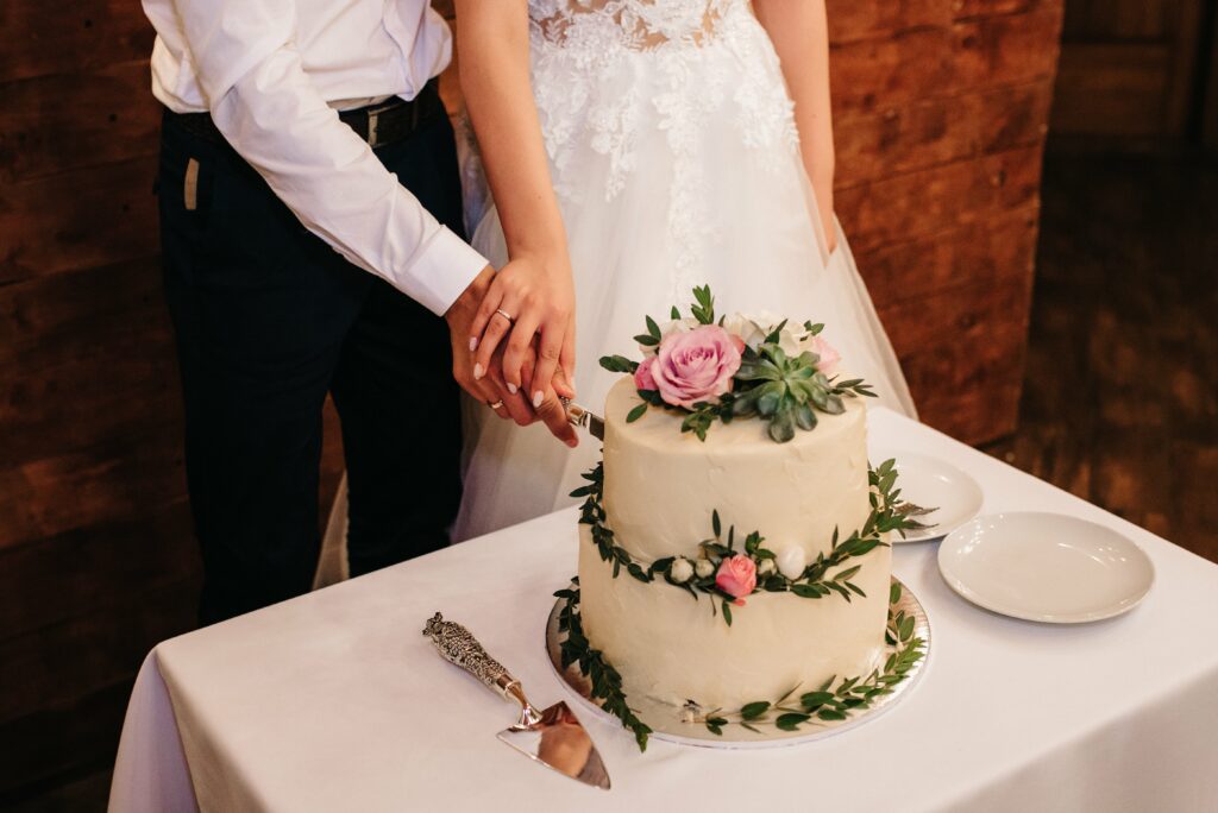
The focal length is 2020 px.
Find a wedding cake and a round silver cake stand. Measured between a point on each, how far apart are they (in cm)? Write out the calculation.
Wedding cake: at (736, 525), depth ≈ 155.8 cm
Round silver cake stand: at (740, 733), depth ≈ 157.5 cm
Difference across the image ≈ 16.4 cm
Depth difference = 157.5 − 155.8 = 1.7 cm
Total distance = √(difference across the image² + depth difference²) = √(16.4² + 1.7²) = 16.5 cm
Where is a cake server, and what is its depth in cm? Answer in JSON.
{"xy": [533, 724], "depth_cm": 160.3}
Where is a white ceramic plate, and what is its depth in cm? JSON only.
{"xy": [1047, 568], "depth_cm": 176.7}
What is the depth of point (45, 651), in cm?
271.8
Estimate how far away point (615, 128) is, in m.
2.259
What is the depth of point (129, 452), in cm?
267.2
